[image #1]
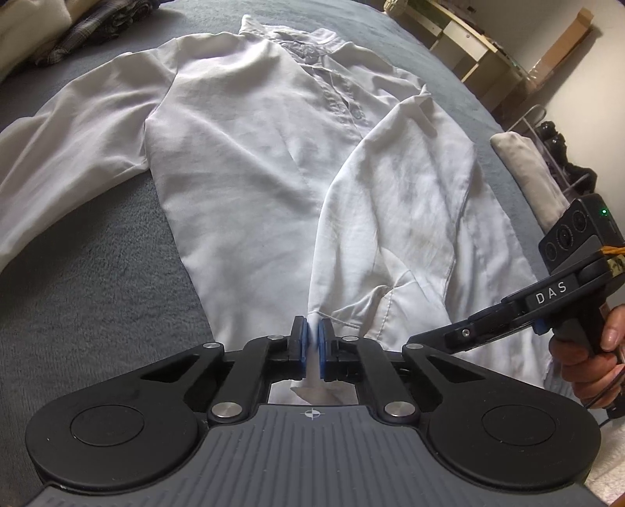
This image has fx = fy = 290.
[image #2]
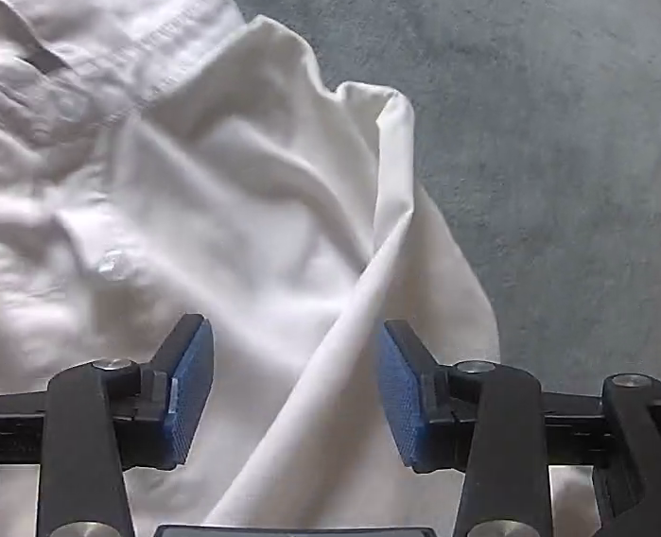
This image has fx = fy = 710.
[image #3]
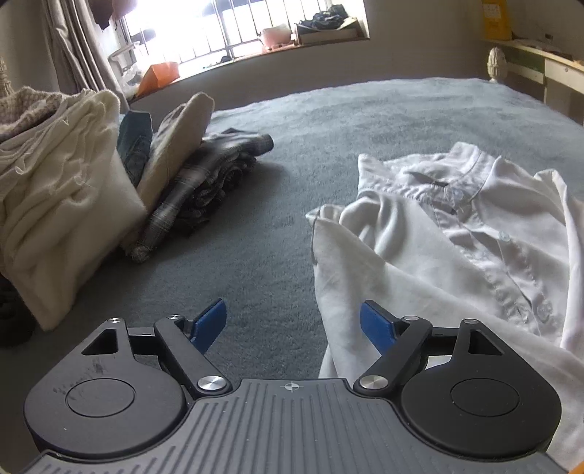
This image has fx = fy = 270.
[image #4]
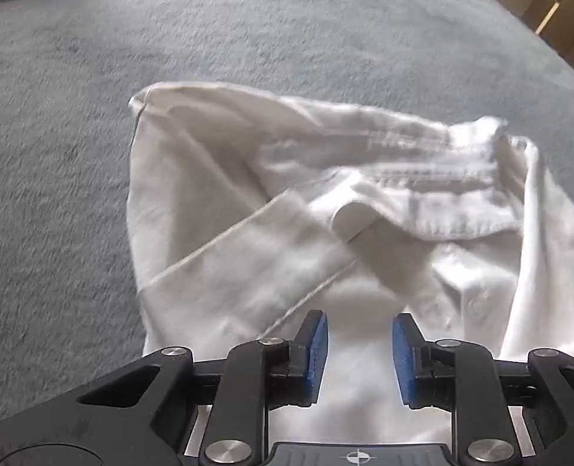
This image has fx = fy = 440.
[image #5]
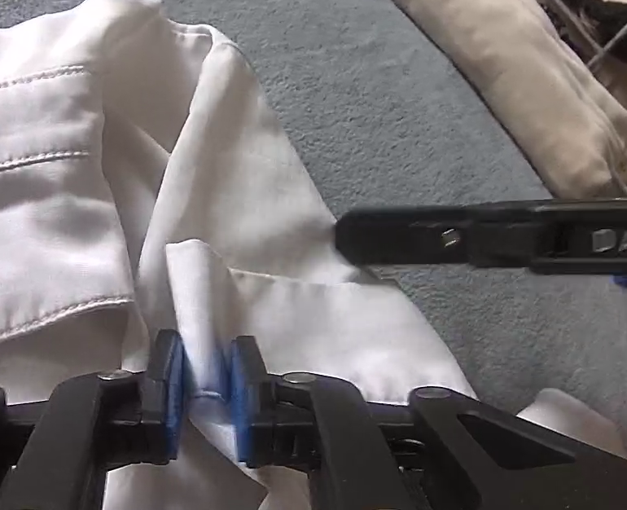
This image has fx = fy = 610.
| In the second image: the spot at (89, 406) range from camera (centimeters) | 9.0 |
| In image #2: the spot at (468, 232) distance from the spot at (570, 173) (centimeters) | 11.6 |
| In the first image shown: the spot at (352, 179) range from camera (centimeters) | 23.7 |
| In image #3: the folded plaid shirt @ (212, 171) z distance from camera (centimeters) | 31.0 |
